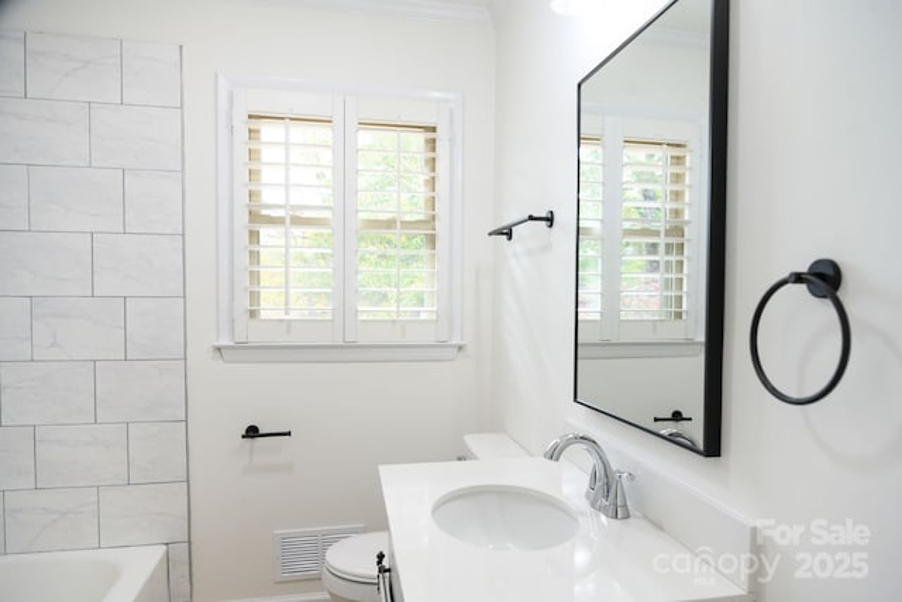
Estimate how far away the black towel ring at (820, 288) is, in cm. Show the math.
Edges: (811, 262), (811, 404)
Real size: about 19.6 cm
Apparent size = 404 - 262 = 142 px
Focal length: about 520 px
Depth = focal length * real size / apparent size = 520 * 19.6 / 142 = 71.8 cm
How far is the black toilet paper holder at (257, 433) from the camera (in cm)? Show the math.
Edges: (242, 432), (292, 432)
Real size: about 20.2 cm
Apparent size = 292 - 242 = 50 px
Depth = focal length * real size / apparent size = 520 * 20.2 / 50 = 210.1 cm
